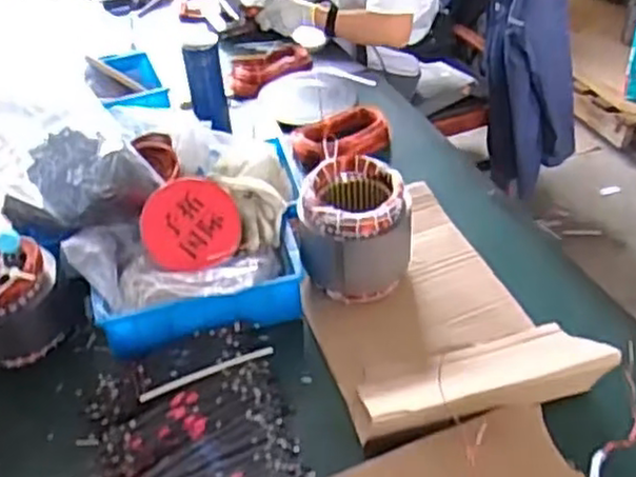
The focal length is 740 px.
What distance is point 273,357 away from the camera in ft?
3.316

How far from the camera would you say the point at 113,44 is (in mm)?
1736

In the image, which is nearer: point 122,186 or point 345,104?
point 122,186

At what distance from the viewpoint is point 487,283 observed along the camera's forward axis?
3.633 ft

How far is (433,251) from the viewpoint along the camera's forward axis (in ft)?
3.833

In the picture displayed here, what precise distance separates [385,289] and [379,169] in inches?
7.04

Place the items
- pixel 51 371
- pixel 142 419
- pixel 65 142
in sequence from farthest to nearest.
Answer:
pixel 65 142 > pixel 51 371 > pixel 142 419

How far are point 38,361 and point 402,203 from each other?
1.833ft

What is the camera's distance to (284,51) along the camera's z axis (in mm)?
1773

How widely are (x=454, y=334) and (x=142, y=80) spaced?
3.103ft

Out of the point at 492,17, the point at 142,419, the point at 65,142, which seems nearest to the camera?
the point at 142,419

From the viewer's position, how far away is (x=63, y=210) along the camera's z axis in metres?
1.085

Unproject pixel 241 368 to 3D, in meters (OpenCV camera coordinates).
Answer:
(-0.099, 0.168, 0.970)

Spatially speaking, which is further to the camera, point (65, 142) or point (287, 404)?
point (65, 142)

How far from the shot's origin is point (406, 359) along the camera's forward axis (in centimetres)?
98.5

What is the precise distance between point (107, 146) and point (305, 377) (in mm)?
450

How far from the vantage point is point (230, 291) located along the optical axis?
98.9 cm

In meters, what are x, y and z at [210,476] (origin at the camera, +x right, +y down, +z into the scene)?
(-0.122, 0.270, 0.852)

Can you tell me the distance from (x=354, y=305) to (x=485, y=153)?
4.892 ft

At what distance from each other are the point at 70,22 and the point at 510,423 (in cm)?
154.5

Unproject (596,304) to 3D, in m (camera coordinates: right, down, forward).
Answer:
(0.396, 0.094, 1.036)

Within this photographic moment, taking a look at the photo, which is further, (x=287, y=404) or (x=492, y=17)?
(x=492, y=17)

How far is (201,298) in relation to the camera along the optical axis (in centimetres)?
100.6
